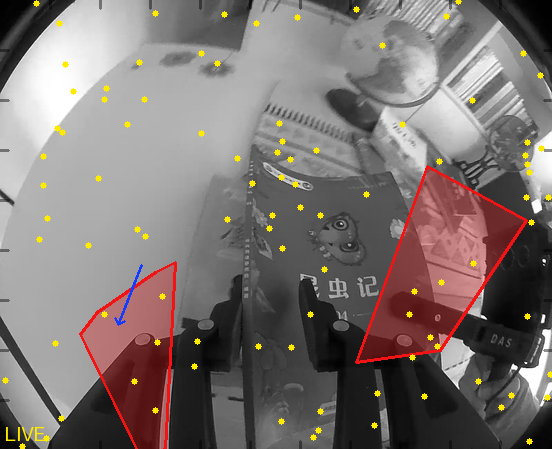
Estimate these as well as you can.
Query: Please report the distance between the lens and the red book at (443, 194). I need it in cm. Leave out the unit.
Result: 39.1
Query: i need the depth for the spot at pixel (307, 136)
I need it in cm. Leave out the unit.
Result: 32.1
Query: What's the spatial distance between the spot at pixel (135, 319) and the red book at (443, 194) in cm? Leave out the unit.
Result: 63.3
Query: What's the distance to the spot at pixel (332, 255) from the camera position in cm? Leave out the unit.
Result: 15.9
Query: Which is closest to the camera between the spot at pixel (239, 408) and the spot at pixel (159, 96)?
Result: spot at pixel (239, 408)
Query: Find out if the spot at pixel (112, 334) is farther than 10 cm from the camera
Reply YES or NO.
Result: YES
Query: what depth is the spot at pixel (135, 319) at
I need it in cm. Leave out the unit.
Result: 17.7
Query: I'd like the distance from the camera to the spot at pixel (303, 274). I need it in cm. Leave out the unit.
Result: 14.6
